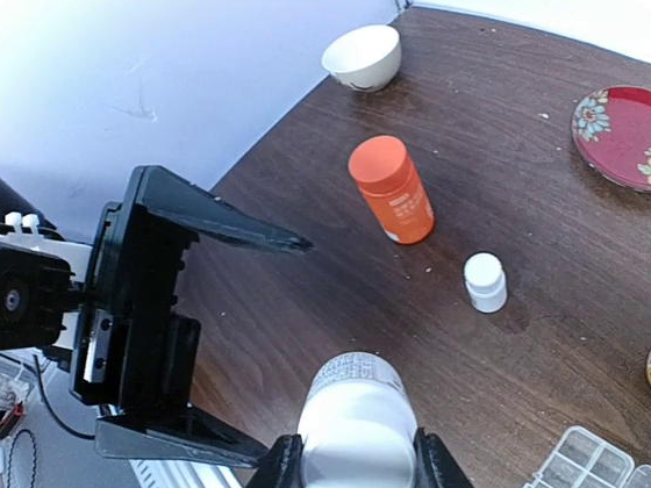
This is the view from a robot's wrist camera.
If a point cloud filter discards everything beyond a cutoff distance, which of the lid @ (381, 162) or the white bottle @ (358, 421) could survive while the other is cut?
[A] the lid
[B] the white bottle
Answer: [B] the white bottle
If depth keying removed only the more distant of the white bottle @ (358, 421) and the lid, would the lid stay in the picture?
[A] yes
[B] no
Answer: [B] no
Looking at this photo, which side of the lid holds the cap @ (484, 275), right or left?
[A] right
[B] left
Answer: [A] right
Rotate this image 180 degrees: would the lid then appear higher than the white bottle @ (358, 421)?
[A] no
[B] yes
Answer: [A] no
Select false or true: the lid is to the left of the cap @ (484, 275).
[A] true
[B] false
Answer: [A] true
